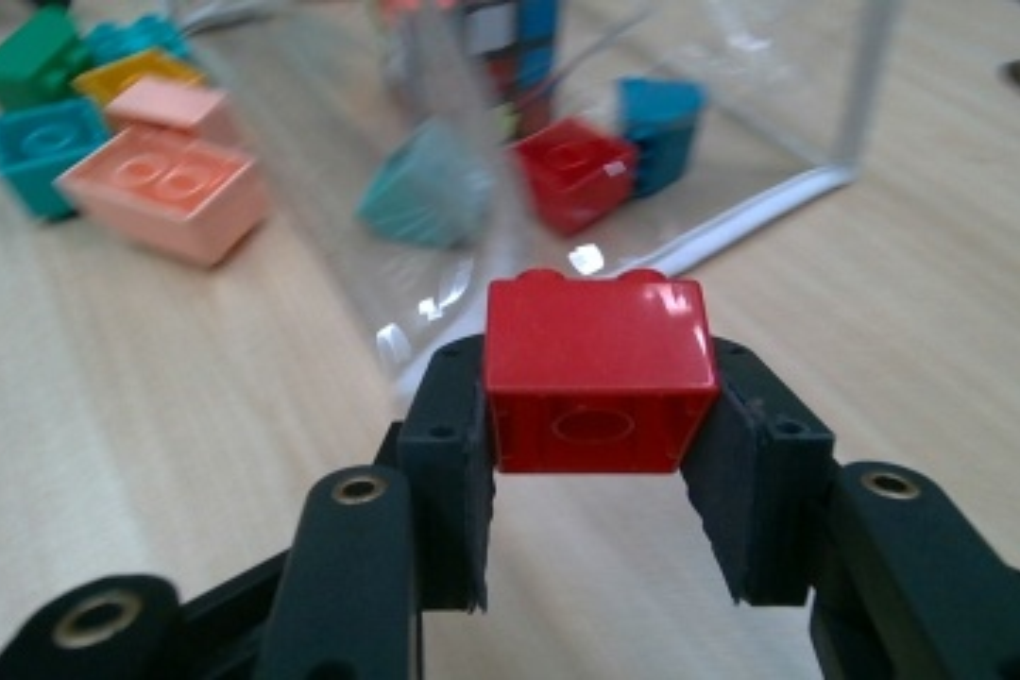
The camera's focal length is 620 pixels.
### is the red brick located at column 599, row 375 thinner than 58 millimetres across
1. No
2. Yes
2

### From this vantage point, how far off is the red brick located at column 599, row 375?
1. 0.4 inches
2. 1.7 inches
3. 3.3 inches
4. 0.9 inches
3

